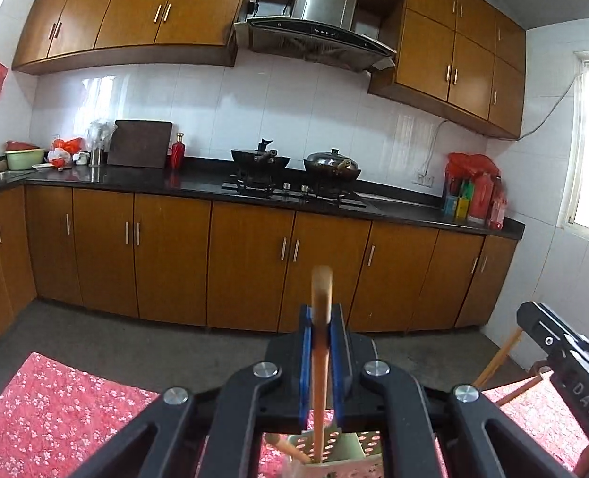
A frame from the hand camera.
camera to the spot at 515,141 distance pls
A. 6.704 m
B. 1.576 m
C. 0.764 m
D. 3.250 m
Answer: B.
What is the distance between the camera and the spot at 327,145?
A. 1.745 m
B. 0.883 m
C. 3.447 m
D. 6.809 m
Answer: A.
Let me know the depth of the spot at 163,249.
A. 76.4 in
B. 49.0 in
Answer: B.
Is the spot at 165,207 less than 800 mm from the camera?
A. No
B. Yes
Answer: A.
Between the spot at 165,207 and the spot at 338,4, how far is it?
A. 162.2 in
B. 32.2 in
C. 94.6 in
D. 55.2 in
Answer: D.
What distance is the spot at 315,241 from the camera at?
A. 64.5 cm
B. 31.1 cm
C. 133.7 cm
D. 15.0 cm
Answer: C.
